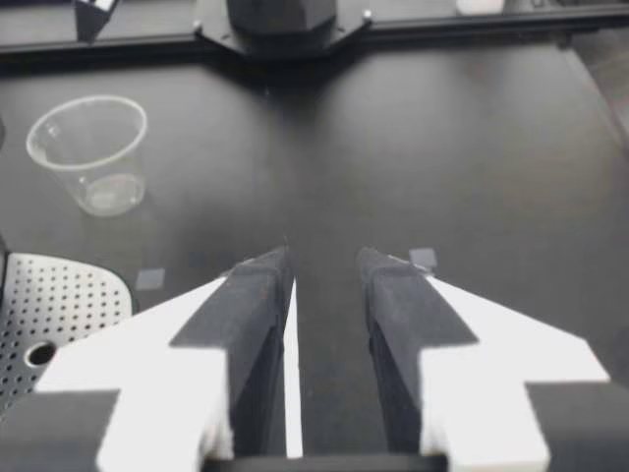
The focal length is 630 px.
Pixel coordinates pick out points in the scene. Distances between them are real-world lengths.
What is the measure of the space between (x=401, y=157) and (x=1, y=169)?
357mm

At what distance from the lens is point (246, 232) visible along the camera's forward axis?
501 millimetres

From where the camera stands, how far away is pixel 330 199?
0.523 m

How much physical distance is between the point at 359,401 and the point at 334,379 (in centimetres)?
2.3

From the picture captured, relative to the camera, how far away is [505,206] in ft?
1.686

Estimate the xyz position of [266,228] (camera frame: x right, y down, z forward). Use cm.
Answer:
(-5.4, -0.3, 50.4)

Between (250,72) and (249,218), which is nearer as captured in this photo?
(249,218)

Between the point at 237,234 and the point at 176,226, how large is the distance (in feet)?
0.168

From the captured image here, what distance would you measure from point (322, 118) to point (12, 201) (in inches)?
11.11

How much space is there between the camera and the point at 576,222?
1.640 ft

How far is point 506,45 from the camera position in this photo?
2.195 ft

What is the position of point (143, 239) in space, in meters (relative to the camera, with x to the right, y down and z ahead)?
(-0.151, 0.006, 0.499)

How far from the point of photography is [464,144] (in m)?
0.566

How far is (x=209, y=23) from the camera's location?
26.23 inches

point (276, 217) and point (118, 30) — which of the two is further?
point (118, 30)

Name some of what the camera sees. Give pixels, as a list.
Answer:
- clear plastic cup [88,151]

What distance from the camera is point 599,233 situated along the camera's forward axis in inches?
19.37

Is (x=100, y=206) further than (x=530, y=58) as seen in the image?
No
